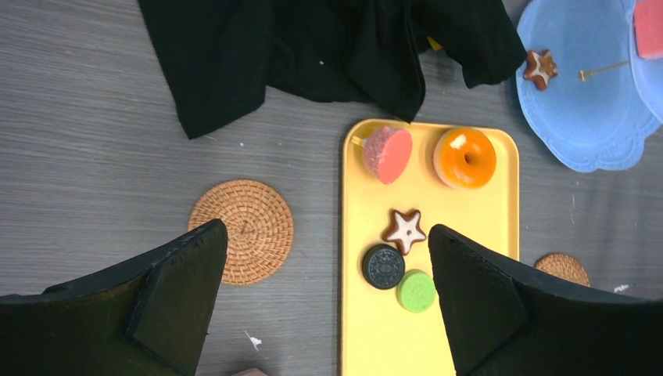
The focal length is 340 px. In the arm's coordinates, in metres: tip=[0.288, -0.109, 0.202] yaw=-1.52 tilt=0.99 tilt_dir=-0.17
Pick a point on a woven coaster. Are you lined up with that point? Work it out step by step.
Woven coaster: at (242, 201)
Where the gripper would land if lowered vertically: (270, 223)
Offset right in the image ≈ -0.026 m
Offset up in the image ≈ 0.020 m
Image right, in the arm's axes = (cos(yaw), sin(yaw)) = (cos(-1.52), sin(-1.52)) = (0.051, -0.999)
Image up, in the arm's axes = (-sin(yaw), cos(yaw)) = (0.999, 0.051)
Move = offset right × image right + offset up × image up = -0.026 × (0.051, -0.999) + 0.020 × (0.999, 0.051) = (0.019, 0.027) m
Target = tip + move = (0.288, -0.109) + (0.019, 0.027) = (0.307, -0.082) m
Distance to move = √(0.019² + 0.027²) = 0.033 m
Lined up (within 0.02 m)? 0.033 ≥ 0.02, so no
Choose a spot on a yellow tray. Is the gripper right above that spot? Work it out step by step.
Yellow tray: at (394, 344)
Where the gripper would land if lowered vertically: (270, 223)
Offset right in the image ≈ 0.135 m
Offset up in the image ≈ -0.130 m
Image right, in the arm's axes = (cos(yaw), sin(yaw)) = (cos(-1.52), sin(-1.52)) = (0.051, -0.999)
Image up, in the arm's axes = (-sin(yaw), cos(yaw)) = (0.999, 0.051)
Move = offset right × image right + offset up × image up = 0.135 × (0.051, -0.999) + (-0.130) × (0.999, 0.051) = (-0.123, -0.141) m
Target = tip + move = (0.288, -0.109) + (-0.123, -0.141) = (0.165, -0.250) m
Distance to move = √((-0.123)² + (-0.141)²) = 0.187 m
Lined up (within 0.02 m)? 0.187 ≥ 0.02, so no
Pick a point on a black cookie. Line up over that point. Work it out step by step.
Black cookie: at (383, 264)
Where the gripper would land if lowered vertically: (270, 223)
Offset right in the image ≈ 0.114 m
Offset up in the image ≈ -0.043 m
Image right, in the arm's axes = (cos(yaw), sin(yaw)) = (cos(-1.52), sin(-1.52)) = (0.051, -0.999)
Image up, in the arm's axes = (-sin(yaw), cos(yaw)) = (0.999, 0.051)
Move = offset right × image right + offset up × image up = 0.114 × (0.051, -0.999) + (-0.043) × (0.999, 0.051) = (-0.037, -0.116) m
Target = tip + move = (0.288, -0.109) + (-0.037, -0.116) = (0.251, -0.225) m
Distance to move = √((-0.037)² + (-0.116)²) = 0.122 m
Lined up before moving (within 0.02 m)? 0.122 ≥ 0.02, so no
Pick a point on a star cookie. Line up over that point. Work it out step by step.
Star cookie: at (403, 233)
Where the gripper would land if lowered vertically: (270, 223)
Offset right in the image ≈ 0.138 m
Offset up in the image ≈ -0.011 m
Image right, in the arm's axes = (cos(yaw), sin(yaw)) = (cos(-1.52), sin(-1.52)) = (0.051, -0.999)
Image up, in the arm's axes = (-sin(yaw), cos(yaw)) = (0.999, 0.051)
Move = offset right × image right + offset up × image up = 0.138 × (0.051, -0.999) + (-0.011) × (0.999, 0.051) = (-0.004, -0.138) m
Target = tip + move = (0.288, -0.109) + (-0.004, -0.138) = (0.284, -0.247) m
Distance to move = √((-0.004)² + (-0.138)²) = 0.138 m
Lined up before moving (within 0.02 m)? 0.138 ≥ 0.02, so no
